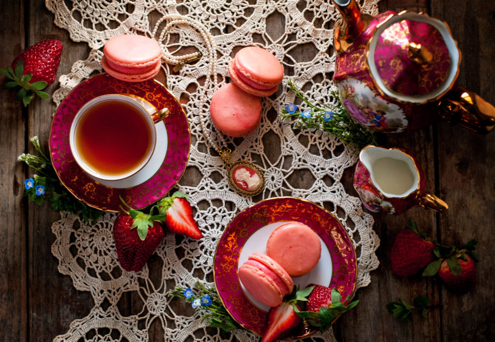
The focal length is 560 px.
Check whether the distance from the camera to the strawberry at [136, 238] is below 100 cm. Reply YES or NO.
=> YES
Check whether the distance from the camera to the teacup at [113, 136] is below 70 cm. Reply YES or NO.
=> YES
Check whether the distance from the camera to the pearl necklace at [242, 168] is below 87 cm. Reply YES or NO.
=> YES
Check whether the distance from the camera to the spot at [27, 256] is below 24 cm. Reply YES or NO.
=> NO
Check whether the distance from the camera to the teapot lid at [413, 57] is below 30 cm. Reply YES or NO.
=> NO
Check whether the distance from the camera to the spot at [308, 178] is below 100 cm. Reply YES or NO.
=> YES
